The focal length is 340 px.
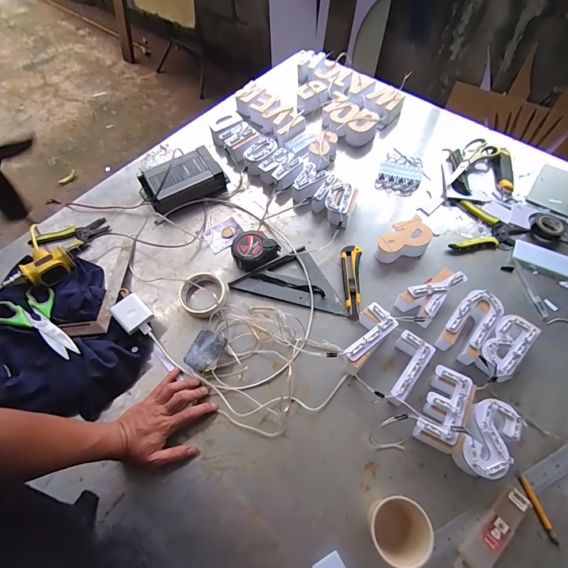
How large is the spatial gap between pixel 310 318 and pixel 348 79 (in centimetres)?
73.1

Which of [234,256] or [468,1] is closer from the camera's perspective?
[234,256]

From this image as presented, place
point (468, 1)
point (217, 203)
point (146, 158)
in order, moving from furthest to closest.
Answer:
point (468, 1) > point (146, 158) > point (217, 203)

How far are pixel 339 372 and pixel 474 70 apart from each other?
1523mm

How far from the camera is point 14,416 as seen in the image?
367mm

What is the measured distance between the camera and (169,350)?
635 millimetres

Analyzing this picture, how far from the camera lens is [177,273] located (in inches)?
28.88

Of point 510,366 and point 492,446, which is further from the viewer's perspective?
point 510,366

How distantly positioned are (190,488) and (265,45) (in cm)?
266.4

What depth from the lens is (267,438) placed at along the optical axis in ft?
1.817

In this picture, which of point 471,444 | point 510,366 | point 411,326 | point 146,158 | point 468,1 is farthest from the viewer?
point 468,1

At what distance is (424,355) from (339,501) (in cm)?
26.1

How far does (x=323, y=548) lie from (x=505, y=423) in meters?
0.324

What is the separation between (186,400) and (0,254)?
0.567 metres

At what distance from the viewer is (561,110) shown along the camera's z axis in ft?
4.433

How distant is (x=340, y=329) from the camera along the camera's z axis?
63.7 centimetres

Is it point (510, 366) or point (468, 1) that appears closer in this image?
point (510, 366)

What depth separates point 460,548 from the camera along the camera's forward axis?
0.474 m

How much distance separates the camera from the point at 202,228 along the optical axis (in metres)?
0.772

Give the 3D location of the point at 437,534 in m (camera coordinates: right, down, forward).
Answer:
(0.220, 0.361, 0.488)

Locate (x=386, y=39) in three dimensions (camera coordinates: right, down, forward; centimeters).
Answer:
(46.5, -111.3, 154.7)

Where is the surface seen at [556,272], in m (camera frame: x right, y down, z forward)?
(0.548, -0.024, 0.681)

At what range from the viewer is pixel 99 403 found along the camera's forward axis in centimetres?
59.8
